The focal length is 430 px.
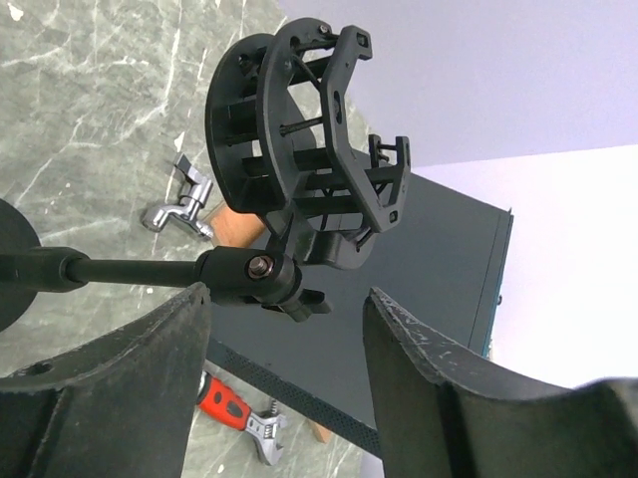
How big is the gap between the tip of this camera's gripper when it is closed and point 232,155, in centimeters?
5.1

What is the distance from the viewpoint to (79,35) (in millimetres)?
367

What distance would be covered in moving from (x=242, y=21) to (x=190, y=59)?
0.399ft

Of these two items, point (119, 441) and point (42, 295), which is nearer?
point (119, 441)

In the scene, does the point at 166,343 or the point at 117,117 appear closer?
the point at 166,343

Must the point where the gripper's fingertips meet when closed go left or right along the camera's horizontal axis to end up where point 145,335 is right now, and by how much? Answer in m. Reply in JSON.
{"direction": "left", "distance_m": 0.027}

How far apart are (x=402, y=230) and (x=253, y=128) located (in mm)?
465

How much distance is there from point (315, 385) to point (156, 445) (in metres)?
0.32

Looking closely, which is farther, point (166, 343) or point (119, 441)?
point (166, 343)

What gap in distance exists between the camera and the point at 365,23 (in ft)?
2.13

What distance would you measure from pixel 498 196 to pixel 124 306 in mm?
789

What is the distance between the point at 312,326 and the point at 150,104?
0.28 metres

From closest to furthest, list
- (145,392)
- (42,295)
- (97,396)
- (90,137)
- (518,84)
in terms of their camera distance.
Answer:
(97,396), (145,392), (42,295), (90,137), (518,84)

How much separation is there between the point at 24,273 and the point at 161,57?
307 mm

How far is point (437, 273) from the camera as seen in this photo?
541mm

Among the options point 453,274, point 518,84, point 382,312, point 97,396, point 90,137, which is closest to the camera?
point 97,396

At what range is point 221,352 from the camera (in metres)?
0.42

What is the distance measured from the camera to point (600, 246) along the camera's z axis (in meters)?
0.81

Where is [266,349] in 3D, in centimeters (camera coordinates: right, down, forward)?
(-5.1, 10.6, 41.2)

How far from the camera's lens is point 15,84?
1.060ft

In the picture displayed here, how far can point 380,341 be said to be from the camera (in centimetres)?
11.3

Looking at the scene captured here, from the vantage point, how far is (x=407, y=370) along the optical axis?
8.4 centimetres

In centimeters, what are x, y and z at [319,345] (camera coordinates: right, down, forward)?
(0.0, 10.6, 42.9)

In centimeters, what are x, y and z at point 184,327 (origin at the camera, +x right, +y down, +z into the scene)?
(-3.6, 2.4, 11.5)

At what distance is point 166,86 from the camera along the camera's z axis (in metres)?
0.45

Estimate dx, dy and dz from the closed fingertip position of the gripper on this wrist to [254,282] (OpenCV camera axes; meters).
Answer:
(-0.011, -0.003, 0.000)

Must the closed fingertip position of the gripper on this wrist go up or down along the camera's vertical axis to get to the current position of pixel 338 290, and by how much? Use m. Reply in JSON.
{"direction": "down", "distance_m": 0.040}
